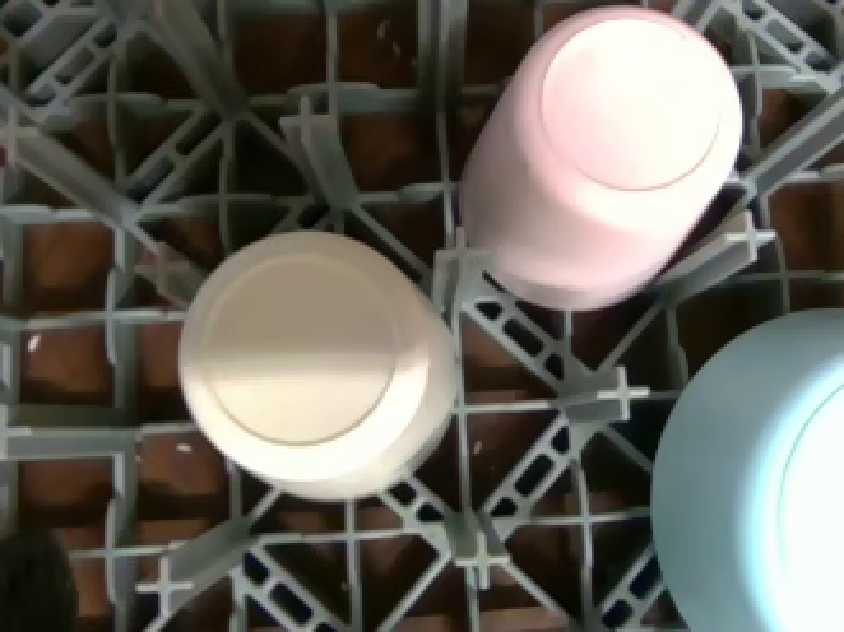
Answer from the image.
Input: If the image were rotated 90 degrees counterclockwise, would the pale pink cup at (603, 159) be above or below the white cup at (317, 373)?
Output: above
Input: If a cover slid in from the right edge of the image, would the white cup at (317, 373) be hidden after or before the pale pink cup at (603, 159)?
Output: after
